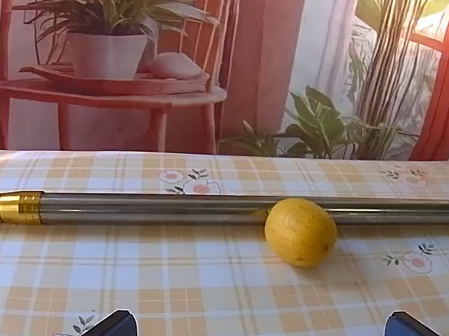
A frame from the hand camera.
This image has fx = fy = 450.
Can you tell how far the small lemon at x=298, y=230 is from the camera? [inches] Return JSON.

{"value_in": 13.9}

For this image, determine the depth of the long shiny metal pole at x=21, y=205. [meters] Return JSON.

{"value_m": 0.355}

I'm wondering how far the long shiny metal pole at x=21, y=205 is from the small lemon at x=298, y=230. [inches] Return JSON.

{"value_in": 9.5}

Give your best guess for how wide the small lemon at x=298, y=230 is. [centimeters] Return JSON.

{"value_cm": 6.0}

